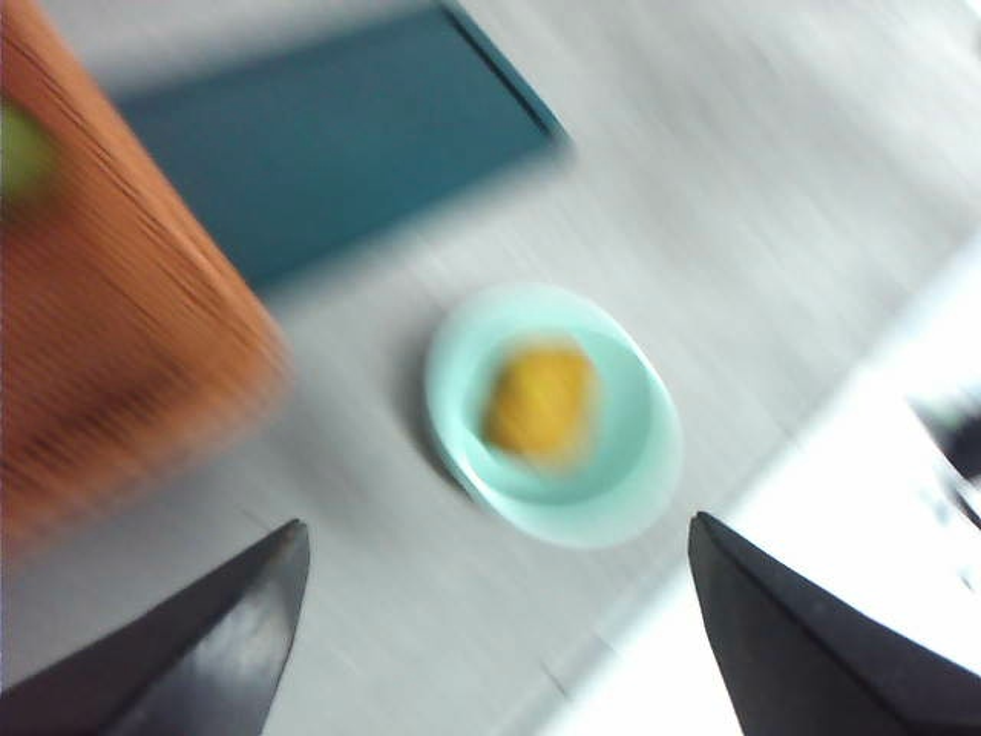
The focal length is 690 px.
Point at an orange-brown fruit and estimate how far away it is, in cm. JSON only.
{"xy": [538, 402], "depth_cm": 33.5}
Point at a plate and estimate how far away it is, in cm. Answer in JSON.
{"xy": [336, 152], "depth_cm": 40.8}
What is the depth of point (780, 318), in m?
0.482
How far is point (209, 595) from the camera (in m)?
0.094
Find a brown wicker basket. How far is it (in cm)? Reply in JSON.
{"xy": [109, 307], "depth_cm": 32.3}
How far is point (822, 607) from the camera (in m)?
0.088
